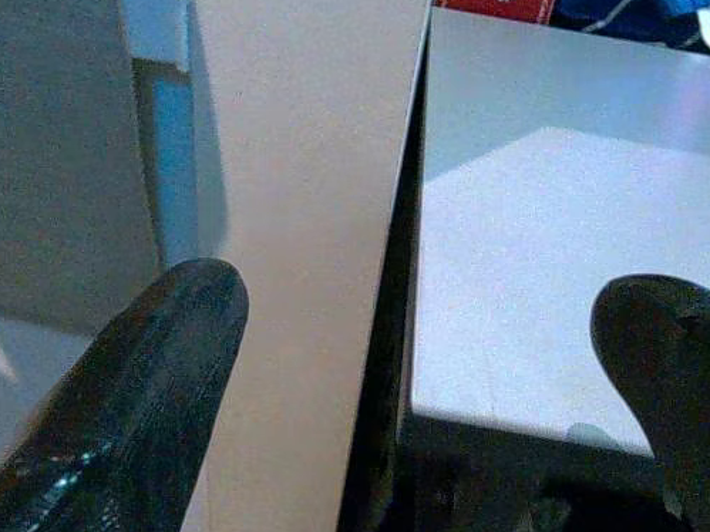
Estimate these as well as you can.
Q1. Would the spot at x=542, y=263 be farther from the viewpoint than the spot at x=461, y=437? Format: JSON
A1. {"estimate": true}

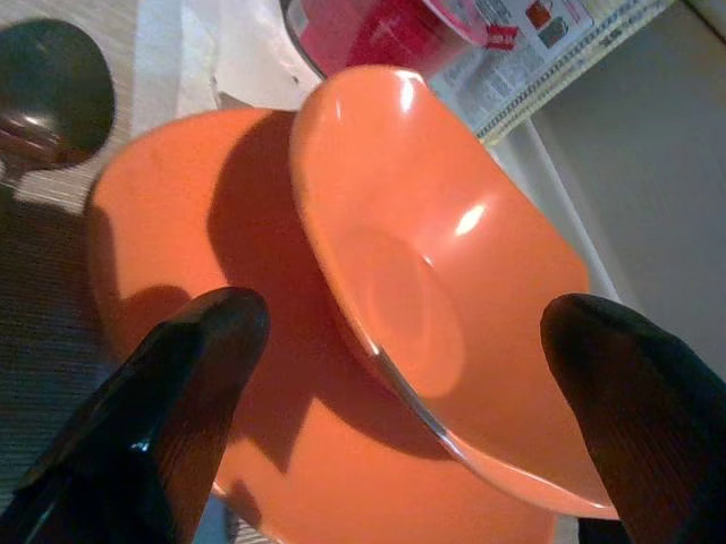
Q2. Would the dark spoon bowl at x=51, y=98 be farther from the viewpoint than the spot at x=430, y=125? Format: JSON
A2. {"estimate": false}

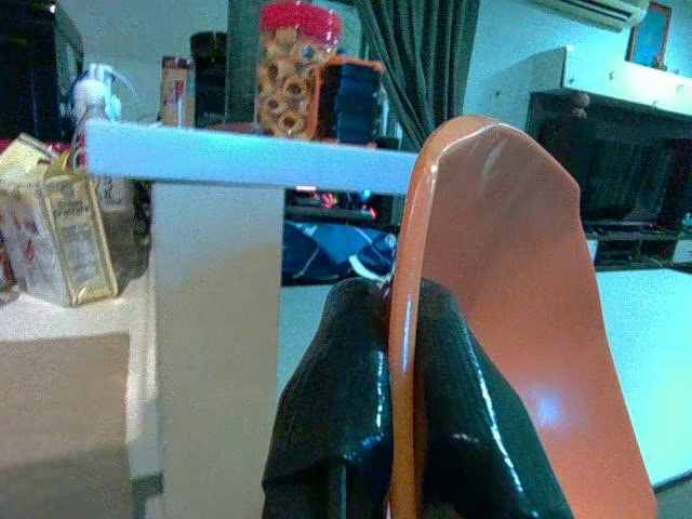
Q3. Would the spot at x=142, y=311 be farther from the viewpoint than the white shelf at x=237, y=150? Format: JSON
A3. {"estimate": true}

